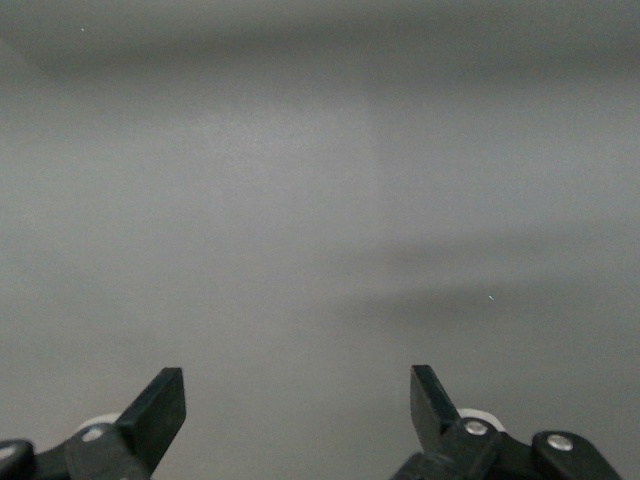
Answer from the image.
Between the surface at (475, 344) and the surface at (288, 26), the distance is 48 cm.
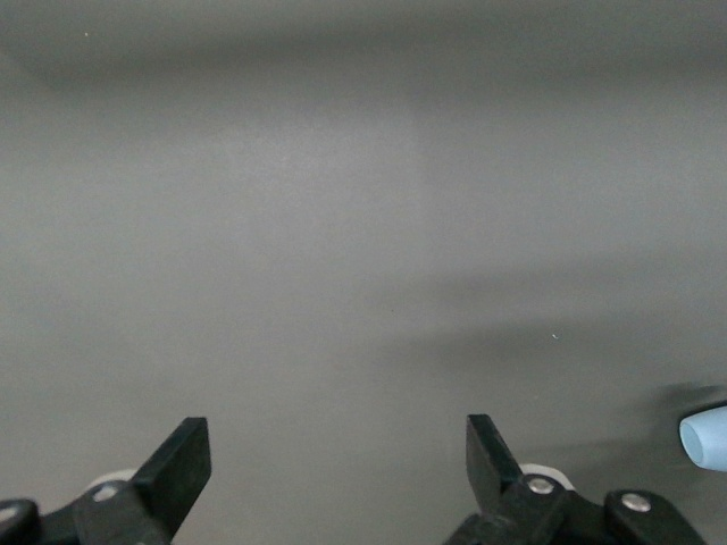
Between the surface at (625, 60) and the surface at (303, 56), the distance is 34 cm.
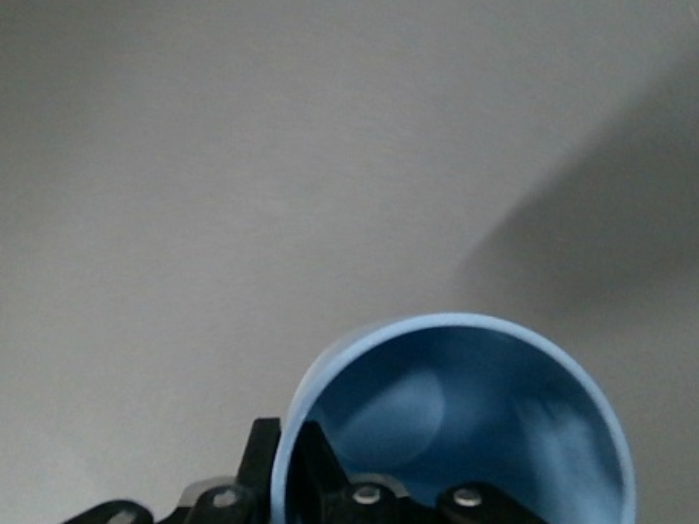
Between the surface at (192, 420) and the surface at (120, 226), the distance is 14 cm.
